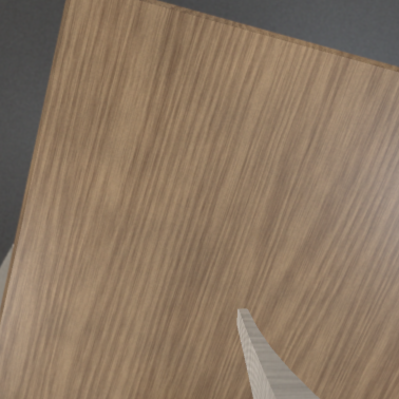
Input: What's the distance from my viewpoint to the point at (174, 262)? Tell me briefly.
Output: 24.6 centimeters or so.
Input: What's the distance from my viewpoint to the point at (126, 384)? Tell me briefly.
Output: 26.8 centimeters or so.
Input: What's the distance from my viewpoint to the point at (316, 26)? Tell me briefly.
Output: 106.6 centimeters or so.
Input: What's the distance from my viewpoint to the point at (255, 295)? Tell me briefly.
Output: 25.6 centimeters or so.
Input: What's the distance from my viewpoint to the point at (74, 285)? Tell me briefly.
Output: 24.6 centimeters or so.
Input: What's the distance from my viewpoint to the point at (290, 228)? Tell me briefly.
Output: 24.5 centimeters or so.
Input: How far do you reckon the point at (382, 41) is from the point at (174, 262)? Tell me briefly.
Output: Around 98.0 centimeters.
